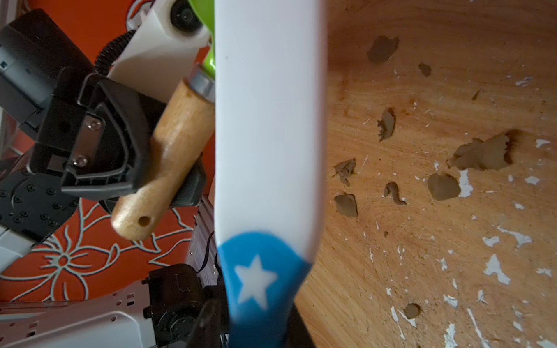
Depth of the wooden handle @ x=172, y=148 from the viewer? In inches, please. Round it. About 5 in
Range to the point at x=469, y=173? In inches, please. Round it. About 9 in
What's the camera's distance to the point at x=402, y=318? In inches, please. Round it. About 10 in
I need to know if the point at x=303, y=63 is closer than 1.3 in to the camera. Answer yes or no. No
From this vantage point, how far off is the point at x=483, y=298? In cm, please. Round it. About 21 cm
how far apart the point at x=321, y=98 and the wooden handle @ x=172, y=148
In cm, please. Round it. About 9 cm
